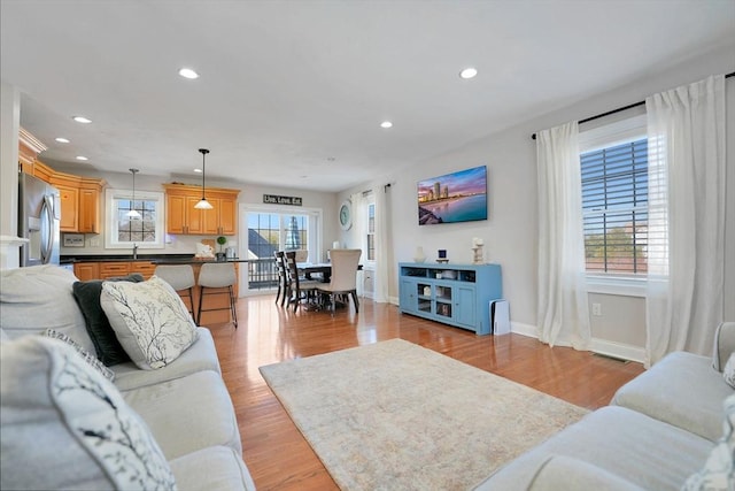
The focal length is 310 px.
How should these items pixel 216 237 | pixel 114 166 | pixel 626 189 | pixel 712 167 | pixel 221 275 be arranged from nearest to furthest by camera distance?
1. pixel 712 167
2. pixel 626 189
3. pixel 221 275
4. pixel 114 166
5. pixel 216 237

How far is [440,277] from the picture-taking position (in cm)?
434

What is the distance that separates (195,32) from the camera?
6.89 ft

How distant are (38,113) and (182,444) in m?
4.18

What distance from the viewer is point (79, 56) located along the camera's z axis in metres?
2.35

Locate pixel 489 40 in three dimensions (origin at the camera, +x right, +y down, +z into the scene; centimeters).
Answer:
(86, -144, 222)

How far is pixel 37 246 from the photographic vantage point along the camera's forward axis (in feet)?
10.9

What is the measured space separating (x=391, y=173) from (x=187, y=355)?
16.2 ft

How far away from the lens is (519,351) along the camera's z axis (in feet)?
10.3

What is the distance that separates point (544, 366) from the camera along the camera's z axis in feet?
8.98

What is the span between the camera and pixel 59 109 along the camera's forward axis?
10.5 ft

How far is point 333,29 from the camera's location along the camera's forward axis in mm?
2094

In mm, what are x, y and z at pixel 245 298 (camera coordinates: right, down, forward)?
(-2592, 1120, 6676)

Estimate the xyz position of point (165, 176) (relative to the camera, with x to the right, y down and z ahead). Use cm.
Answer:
(-392, -134, 613)

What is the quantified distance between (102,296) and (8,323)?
294 millimetres

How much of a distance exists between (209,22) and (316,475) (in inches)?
105

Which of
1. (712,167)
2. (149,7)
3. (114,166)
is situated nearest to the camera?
(149,7)

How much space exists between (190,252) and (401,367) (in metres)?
5.43

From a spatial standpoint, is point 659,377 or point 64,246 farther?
point 64,246

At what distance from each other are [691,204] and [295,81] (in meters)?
3.33

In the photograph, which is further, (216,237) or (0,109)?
(216,237)

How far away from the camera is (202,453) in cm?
92

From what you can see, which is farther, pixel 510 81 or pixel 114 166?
pixel 114 166
